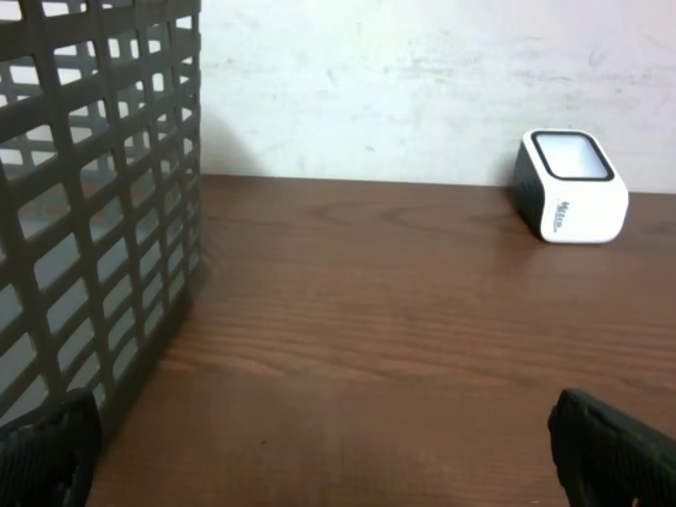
Which of the two, point (x=293, y=131) or point (x=157, y=385), is further from the camera?
point (x=293, y=131)

Depth reading at point (x=426, y=403)?
307 mm

Is point (x=364, y=231) less than 300 mm out from the lens? Answer yes or no.
no

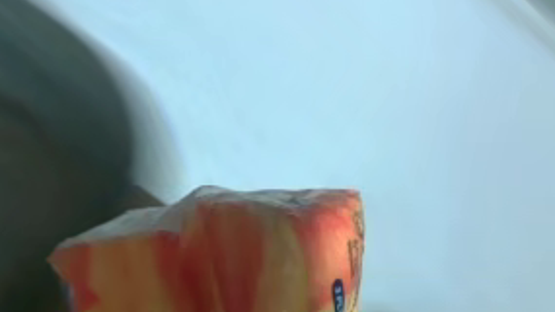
Depth reading at point (x=507, y=281)?
583 mm

Is point (x=258, y=158) less than 730 mm out from the lens? Answer yes or no.
yes

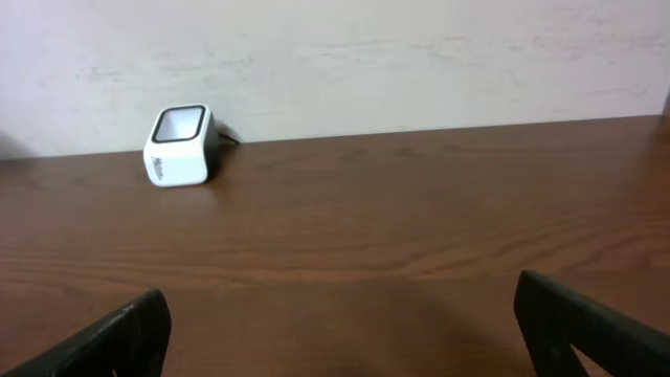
Depth reading at point (x=291, y=90)?
565 mm

Is point (x=277, y=216) less than 1000 mm out from the lens? Answer yes or no.
yes

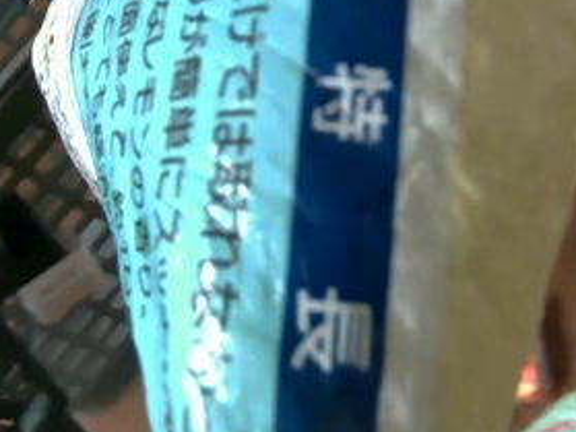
Depth reading at point (x=100, y=292)?
580 mm

Is point (x=36, y=267) less than 170 mm out from the lens? Answer yes or no.
no

